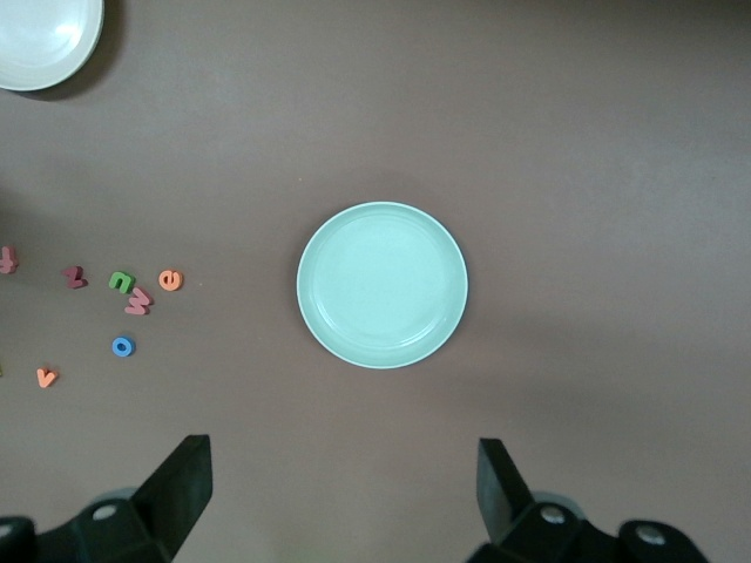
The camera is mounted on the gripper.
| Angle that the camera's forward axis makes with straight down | 11° |
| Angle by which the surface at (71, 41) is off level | 15° |
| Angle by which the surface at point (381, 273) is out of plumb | 88° |
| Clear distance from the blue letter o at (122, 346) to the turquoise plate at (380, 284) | 9 inches |
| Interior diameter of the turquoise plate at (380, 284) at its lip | 7 inches |
